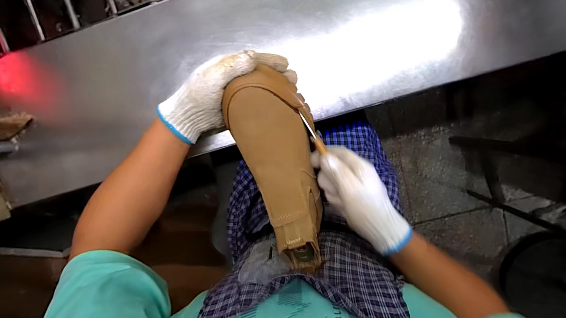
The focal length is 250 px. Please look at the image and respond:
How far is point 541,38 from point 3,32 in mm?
858

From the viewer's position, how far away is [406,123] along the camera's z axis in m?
1.065

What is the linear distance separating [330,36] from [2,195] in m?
0.611

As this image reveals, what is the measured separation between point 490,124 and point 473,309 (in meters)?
1.073

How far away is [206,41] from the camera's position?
1.249 feet

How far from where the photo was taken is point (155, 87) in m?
0.388

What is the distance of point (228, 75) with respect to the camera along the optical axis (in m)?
0.295

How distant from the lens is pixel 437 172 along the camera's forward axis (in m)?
1.097

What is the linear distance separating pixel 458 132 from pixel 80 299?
128.9cm

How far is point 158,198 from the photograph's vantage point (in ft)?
1.165

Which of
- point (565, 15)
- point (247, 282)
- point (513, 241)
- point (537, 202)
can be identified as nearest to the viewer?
point (247, 282)

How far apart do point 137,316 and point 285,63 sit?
0.337 m

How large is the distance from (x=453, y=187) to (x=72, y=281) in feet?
4.242

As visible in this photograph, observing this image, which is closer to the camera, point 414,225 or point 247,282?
point 247,282

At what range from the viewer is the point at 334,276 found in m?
0.321

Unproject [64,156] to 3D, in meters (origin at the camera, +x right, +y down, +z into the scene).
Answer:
(-0.365, -0.005, 0.412)

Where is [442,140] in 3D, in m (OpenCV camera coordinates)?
(0.695, -0.083, 1.080)

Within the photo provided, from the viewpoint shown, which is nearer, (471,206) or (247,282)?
(247,282)

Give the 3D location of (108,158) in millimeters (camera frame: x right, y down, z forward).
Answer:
(-302, -2, 427)

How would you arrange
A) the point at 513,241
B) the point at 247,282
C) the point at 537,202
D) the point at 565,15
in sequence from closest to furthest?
the point at 247,282
the point at 565,15
the point at 537,202
the point at 513,241

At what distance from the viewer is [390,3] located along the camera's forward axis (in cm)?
35.9

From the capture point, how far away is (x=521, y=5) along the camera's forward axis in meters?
0.350

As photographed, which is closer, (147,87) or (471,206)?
(147,87)
